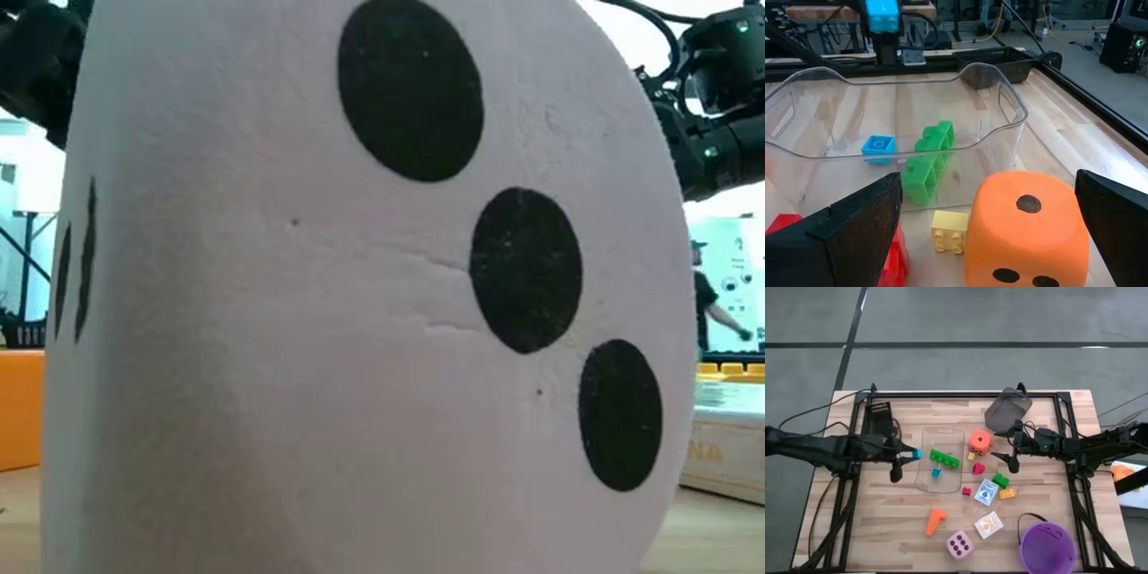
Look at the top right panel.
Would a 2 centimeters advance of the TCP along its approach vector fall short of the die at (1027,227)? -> Yes
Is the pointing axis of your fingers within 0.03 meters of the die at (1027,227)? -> No
